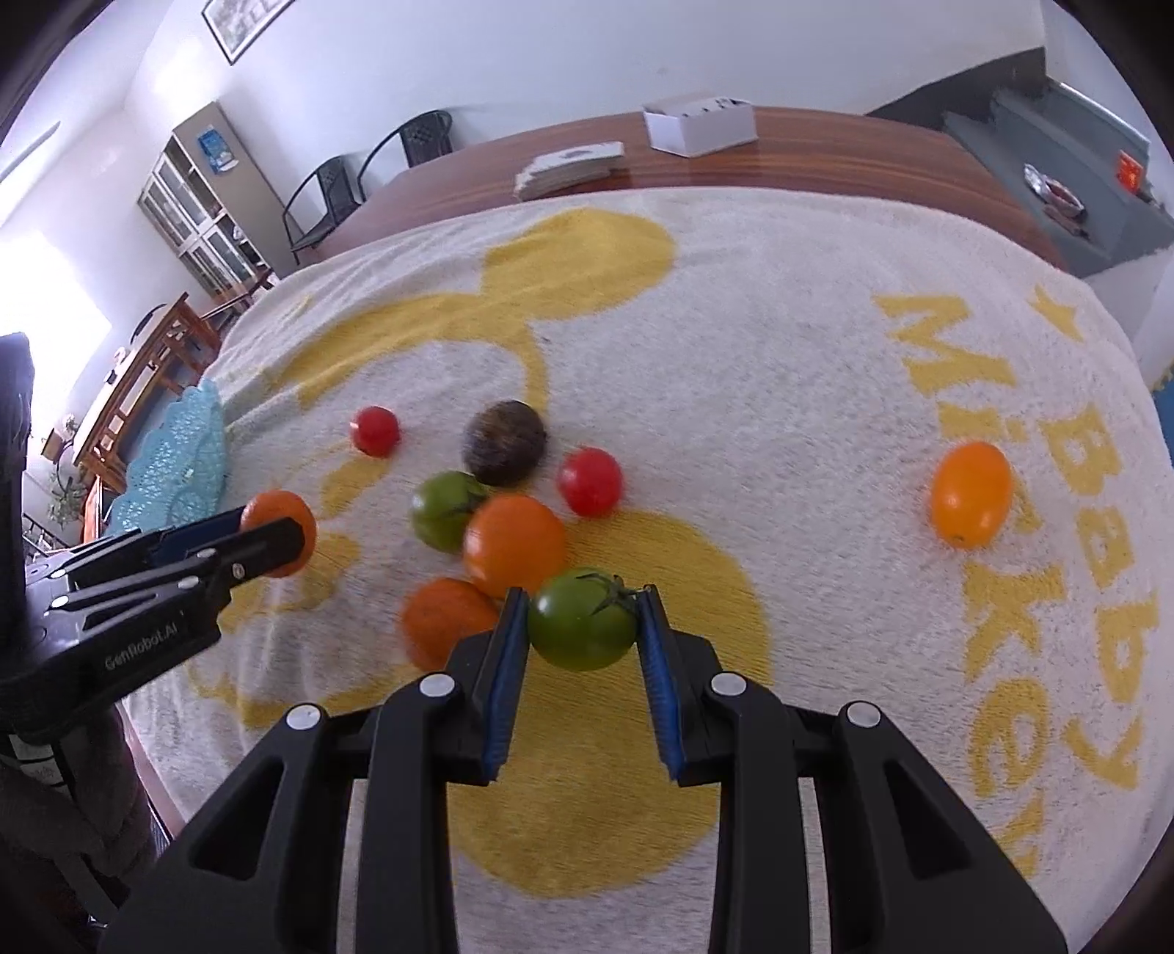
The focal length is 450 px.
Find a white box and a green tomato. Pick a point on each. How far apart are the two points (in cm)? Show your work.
White box: pixel (698, 124), depth ≈ 33.6 cm
Green tomato: pixel (580, 624), depth ≈ 10.5 cm
Offset across the image ≈ 41.1 cm
Depth offset = 33.6 - 10.5 = 23.1 cm
Total distance = √(offset across the image² + depth offset²) = √(41.1² + 23.1²) = 47.1 cm
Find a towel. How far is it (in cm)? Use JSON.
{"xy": [780, 362], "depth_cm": 19.5}
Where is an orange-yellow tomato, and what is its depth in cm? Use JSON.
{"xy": [960, 481], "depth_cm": 11.8}
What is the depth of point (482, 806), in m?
0.130
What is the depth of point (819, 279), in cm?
21.8
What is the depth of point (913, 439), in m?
0.157
